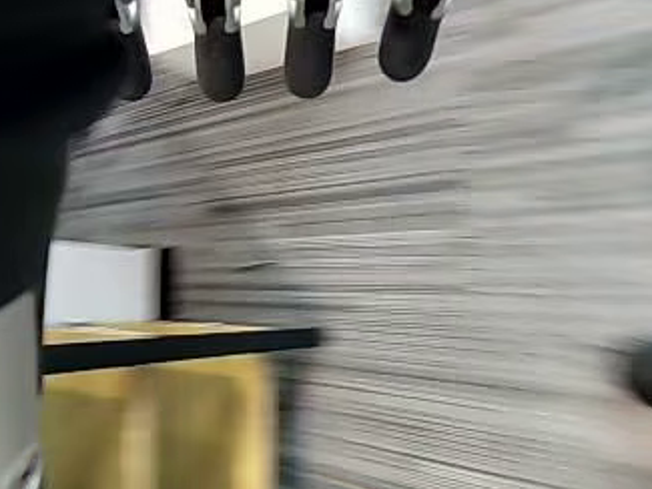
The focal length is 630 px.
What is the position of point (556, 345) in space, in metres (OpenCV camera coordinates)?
(0.207, 0.093, 0.656)

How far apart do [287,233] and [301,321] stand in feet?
0.377

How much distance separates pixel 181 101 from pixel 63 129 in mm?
938

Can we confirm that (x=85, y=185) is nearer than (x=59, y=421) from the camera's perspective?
No

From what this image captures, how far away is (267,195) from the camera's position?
848mm

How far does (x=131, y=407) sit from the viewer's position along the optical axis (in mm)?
571

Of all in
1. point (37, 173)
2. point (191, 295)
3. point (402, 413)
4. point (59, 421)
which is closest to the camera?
point (37, 173)

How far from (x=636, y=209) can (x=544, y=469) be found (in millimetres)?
252

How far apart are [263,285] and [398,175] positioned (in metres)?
0.231

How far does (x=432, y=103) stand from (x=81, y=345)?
46.3 cm

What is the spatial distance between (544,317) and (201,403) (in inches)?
14.63

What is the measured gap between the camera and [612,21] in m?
0.643

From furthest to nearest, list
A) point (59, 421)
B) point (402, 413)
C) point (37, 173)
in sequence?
point (402, 413) → point (59, 421) → point (37, 173)

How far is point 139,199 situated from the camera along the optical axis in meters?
0.993

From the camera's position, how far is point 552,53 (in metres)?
0.669

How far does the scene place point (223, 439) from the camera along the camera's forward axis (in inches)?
28.64

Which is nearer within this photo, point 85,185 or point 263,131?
point 263,131

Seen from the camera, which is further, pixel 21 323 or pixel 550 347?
pixel 550 347

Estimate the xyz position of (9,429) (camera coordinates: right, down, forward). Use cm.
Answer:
(-3.5, 2.1, 6.6)

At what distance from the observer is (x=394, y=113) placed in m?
0.756

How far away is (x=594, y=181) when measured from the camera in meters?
0.646

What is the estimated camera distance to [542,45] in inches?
26.57

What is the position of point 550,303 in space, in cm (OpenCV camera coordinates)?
(20.5, 5.4, 66.1)
